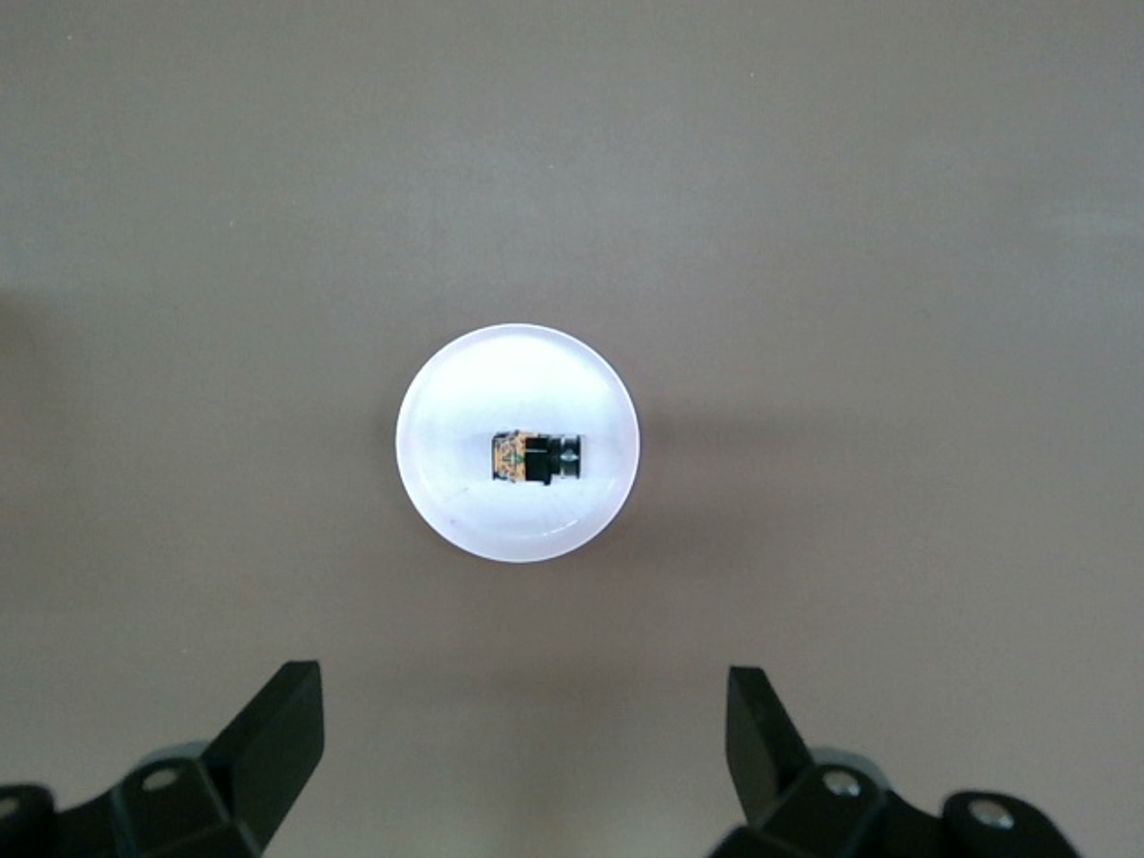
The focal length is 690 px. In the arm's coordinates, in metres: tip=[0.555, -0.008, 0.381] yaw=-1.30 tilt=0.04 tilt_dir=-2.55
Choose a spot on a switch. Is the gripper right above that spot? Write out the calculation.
Switch: at (533, 460)
Spot straight below the gripper: (551, 438)
Error right in the picture ≈ -0.013 m
Error up in the picture ≈ -0.015 m
Picture right, in the arm's axes = (cos(yaw), sin(yaw)) = (cos(-1.30), sin(-1.30)) = (0.267, -0.964)
Picture up, in the arm's axes = (-sin(yaw), cos(yaw)) = (0.964, 0.267)
Move = error right * picture right + error up * picture up = -0.013 * (0.267, -0.964) + (-0.015) * (0.964, 0.267) = (-0.018, 0.009) m
Target = tip + move = (0.555, -0.008) + (-0.018, 0.009) = (0.537, 0.001) m
Length of the move = sqrt((-0.018)^2 + 0.009^2) = 0.02012 m
Lined up (within 0.02 m)? 0.02012 >= 0.02, so no
